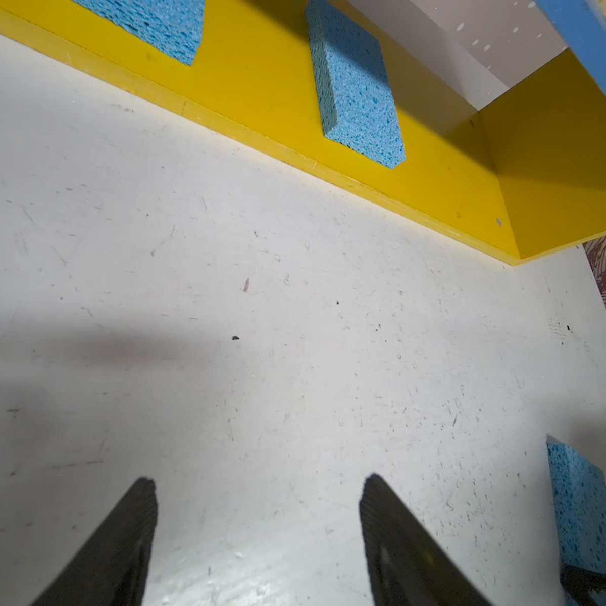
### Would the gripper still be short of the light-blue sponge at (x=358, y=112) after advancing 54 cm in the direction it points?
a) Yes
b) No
b

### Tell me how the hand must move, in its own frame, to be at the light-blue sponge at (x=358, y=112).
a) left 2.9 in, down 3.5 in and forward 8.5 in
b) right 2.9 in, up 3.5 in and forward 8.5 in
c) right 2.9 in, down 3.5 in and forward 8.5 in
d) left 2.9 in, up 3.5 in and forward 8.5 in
b

